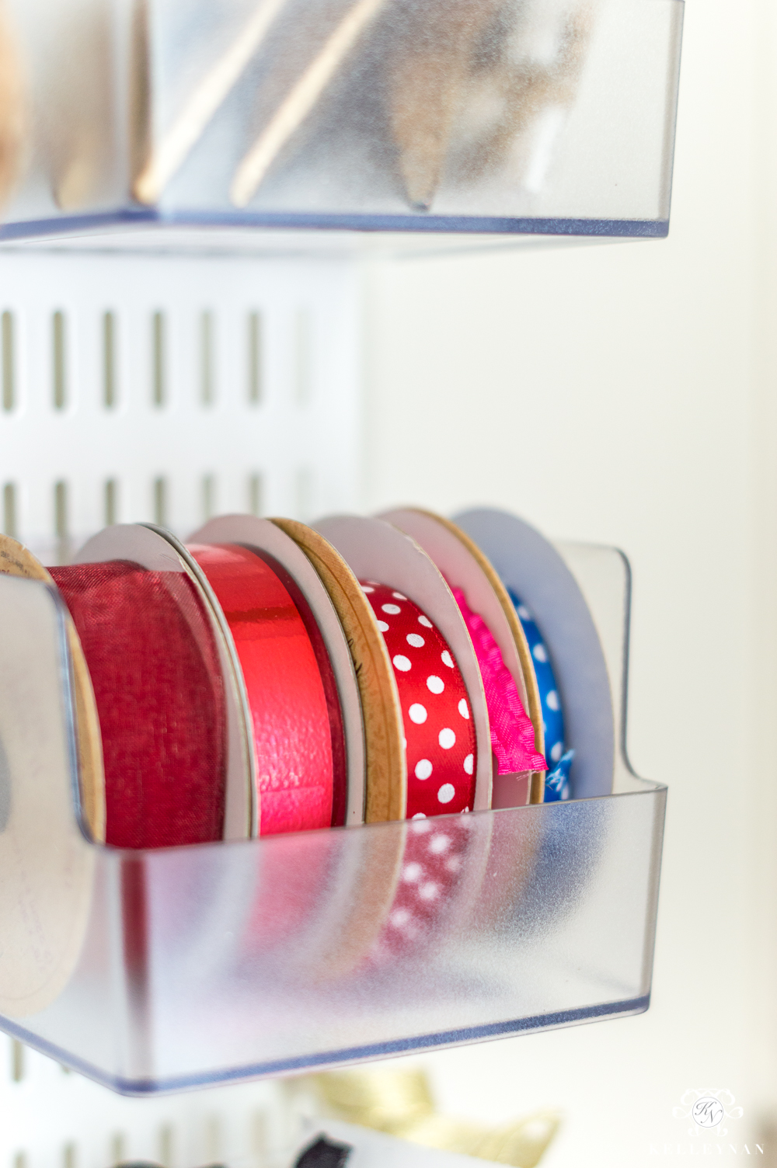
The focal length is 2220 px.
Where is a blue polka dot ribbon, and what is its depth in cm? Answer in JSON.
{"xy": [548, 708], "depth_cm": 50.8}
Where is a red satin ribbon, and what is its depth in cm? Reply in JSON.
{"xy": [280, 692], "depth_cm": 45.3}
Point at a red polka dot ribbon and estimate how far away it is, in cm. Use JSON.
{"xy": [429, 707], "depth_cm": 46.6}
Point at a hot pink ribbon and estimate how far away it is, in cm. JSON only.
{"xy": [500, 700], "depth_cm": 48.0}
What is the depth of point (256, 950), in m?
0.423
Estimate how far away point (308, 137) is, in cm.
42.2
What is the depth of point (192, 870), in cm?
41.3
